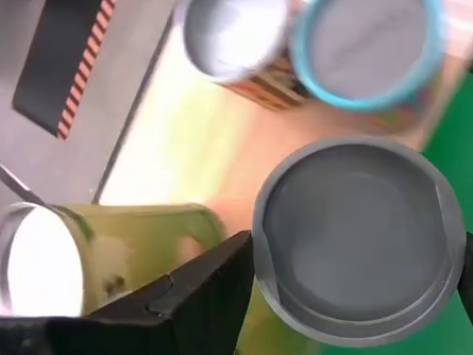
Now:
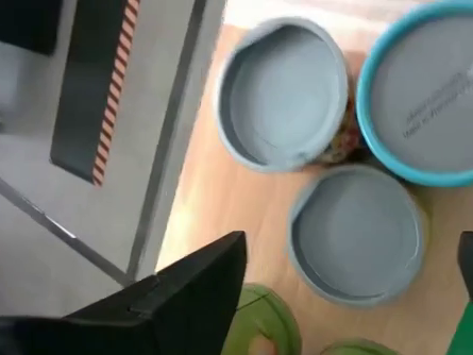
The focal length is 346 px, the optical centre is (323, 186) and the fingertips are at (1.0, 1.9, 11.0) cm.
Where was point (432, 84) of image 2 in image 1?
[355, 24]
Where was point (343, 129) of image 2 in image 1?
[285, 54]
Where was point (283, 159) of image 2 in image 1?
[231, 73]
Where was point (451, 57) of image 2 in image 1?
[369, 7]
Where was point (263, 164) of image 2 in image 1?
[211, 74]
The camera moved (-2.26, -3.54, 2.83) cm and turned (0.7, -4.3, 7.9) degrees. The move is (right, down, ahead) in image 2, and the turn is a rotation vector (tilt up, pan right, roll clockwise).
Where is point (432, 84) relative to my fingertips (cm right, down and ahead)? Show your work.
Same point in image 1: (355, 24)
Lens distortion: small
Corrected for the turn = (355, 24) rotated by (-0.7, 4.3, -7.9) degrees = (359, 23)
Shift in x = 359 − 432 = -73 px
Pixels from centre = 359 − 323 = 36 px
Depth = (focal length × move right − pixels from centre × move ahead) ÷ shift = (346 × (-2.26) − 36 × 2.83) ÷ (-73) = (-781.96 − 101.88) ÷ (-73) = -883.84 ÷ (-73) = 12.1 cm
Right of the camera = (x − centre x) × depth ÷ focal length = (432 − 323) × 12.1 ÷ 346 = 3.8 cm
Down from the camera = (y − centre y) × depth ÷ focal length = (84 − 186) × 12.1 ÷ 346 = -3.6 cm
From the fingertips = (right, down, depth) − fingertips = (3.8, -3.6, 12.1) − (1.0, 1.9, 11.0) = (2.8, -5.5, 1.1) cm
Between the fingers? no
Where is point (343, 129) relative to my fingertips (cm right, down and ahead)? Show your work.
Same point in image 1: (285, 54)
Lens distortion: small
Corrected for the turn = (285, 54) rotated by (-0.7, 4.3, -7.9) degrees = (294, 64)
Shift in y = 64 − 129 = -65 px
Pixels from centre = 64 − 186 = -122 px
Depth = (focal length × move down − pixels from centre × move ahead) ÷ shift = (346 × (-3.54) − (-122) × 2.83) ÷ (-65) = (-1224.84 − (-345.26)) ÷ (-65) = -879.58 ÷ (-65) = 13.5 cm
Right of the camera = (x − centre x) × depth ÷ focal length = (343 − 323) × 13.5 ÷ 346 = 0.8 cm
Down from the camera = (y − centre y) × depth ÷ focal length = (129 − 186) × 13.5 ÷ 346 = -2.2 cm
From the fingertips = (right, down, depth) − fingertips = (0.8, -2.2, 13.5) − (1.0, 1.9, 11.0) = (-0.2, -4.1, 2.5) cm
Between the fingers? no
